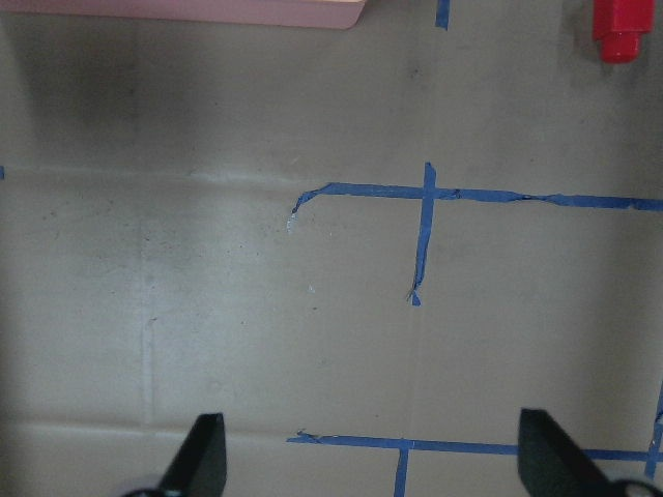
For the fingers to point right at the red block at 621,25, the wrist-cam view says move up.
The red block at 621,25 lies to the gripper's right.
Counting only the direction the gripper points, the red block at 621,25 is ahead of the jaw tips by 9.0 inches.
